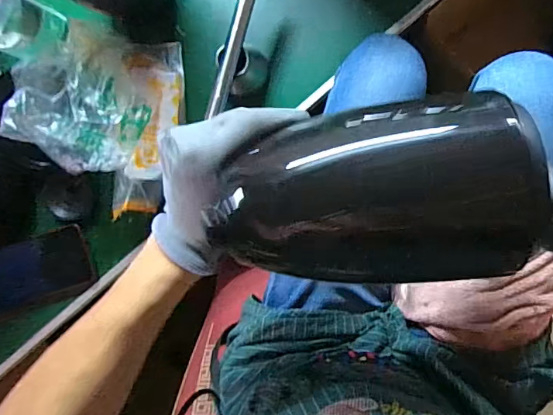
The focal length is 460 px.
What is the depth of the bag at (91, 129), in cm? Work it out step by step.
Opposite edges: (158, 45), (114, 219)
Actual size ≈ 19.2 cm
Size in the image = √((158 − 114)² + (219 − 45)²) = 179 px
Distance = focal length × actual size ÷ size in the image = 460 × 19.2 ÷ 179 = 49.3 cm
